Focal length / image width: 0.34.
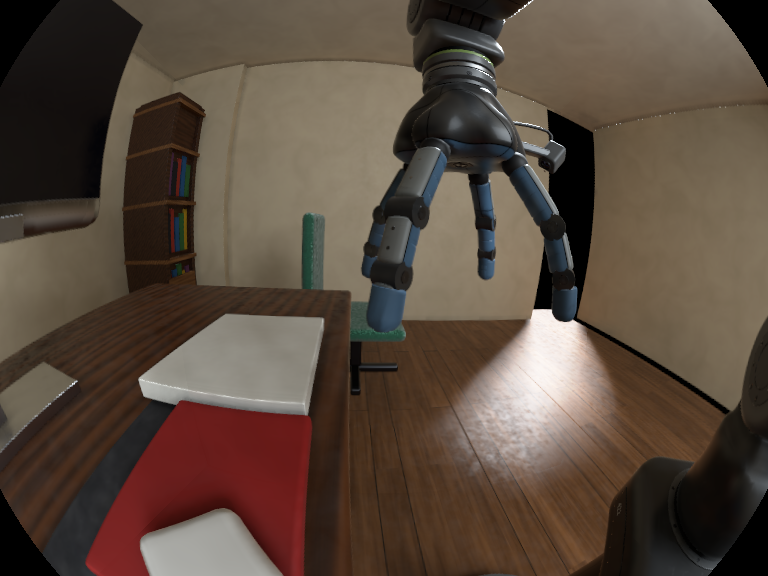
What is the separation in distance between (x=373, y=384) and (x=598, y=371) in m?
2.075

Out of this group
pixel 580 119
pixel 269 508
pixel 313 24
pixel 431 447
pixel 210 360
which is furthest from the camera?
pixel 580 119

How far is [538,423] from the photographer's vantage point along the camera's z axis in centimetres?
126.9

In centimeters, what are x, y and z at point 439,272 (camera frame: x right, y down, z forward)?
(61.3, -17.1, 284.0)

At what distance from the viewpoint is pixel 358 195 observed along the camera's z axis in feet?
8.332

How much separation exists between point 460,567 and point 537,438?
89.2 centimetres

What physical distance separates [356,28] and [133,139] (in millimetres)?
2417

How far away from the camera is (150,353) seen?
1.377ft

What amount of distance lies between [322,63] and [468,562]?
3934 mm

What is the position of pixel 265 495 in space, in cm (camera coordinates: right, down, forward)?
(-10.9, 19.1, 17.0)

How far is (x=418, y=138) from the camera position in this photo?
0.140m

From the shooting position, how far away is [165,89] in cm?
166.6

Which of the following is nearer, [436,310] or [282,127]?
[282,127]

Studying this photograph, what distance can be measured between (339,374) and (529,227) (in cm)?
314.1

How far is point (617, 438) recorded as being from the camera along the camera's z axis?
97.2 cm

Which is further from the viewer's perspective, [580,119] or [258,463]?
[580,119]

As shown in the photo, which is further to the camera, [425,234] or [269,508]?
[425,234]

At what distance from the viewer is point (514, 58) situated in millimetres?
1668

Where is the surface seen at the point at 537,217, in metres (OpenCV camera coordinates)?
(0.098, -0.045, 0.143)

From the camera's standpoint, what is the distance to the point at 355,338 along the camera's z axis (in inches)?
51.12

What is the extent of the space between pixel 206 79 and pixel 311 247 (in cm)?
290.5

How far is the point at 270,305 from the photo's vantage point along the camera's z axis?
0.822 m

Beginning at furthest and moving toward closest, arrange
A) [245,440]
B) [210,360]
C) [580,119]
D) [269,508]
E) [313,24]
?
[580,119]
[313,24]
[210,360]
[245,440]
[269,508]
